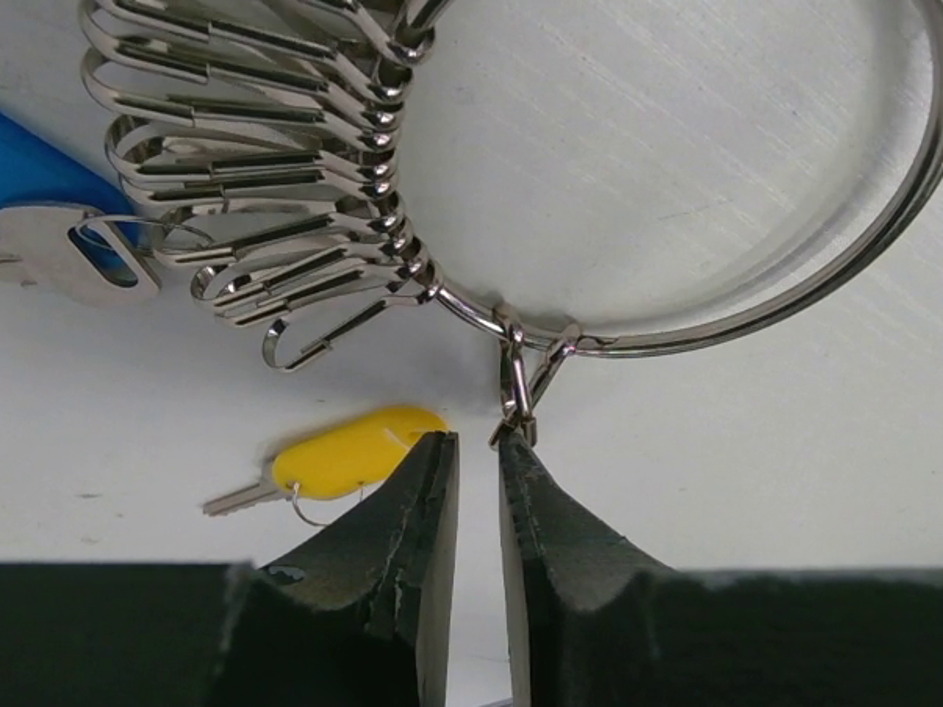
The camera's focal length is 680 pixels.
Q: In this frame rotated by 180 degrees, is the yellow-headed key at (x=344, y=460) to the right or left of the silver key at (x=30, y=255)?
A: Left
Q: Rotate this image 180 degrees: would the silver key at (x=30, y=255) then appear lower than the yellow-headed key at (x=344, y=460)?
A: Yes
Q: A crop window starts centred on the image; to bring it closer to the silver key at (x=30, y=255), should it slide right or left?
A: Left
